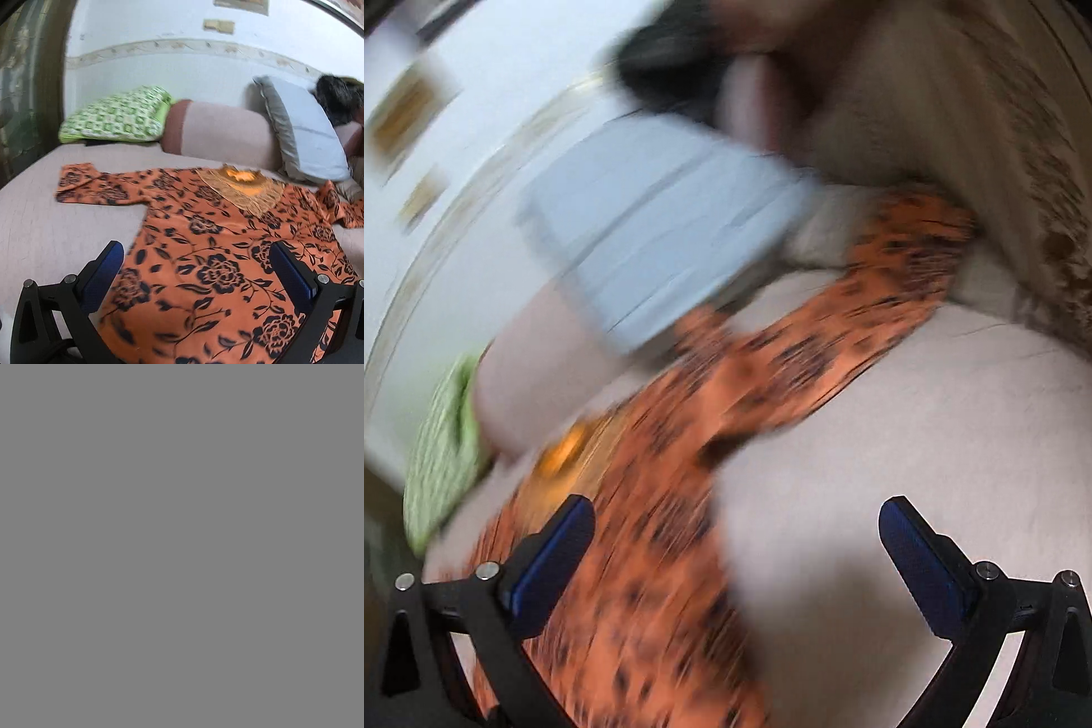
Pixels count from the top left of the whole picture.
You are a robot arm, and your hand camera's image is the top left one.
What's the distance to the green checked pillow @ (117, 115) from the camera position?
630 millimetres.
What is the depth value of the grey pillow @ (305, 131)?
540 millimetres.
depth from camera for the pink bolster @ (218, 131)
682 millimetres.
